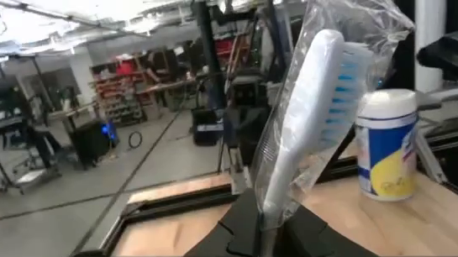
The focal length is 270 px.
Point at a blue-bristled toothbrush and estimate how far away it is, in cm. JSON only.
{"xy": [329, 88], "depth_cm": 6.9}
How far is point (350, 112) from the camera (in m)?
0.073
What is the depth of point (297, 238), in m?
0.068
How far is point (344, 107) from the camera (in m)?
0.072
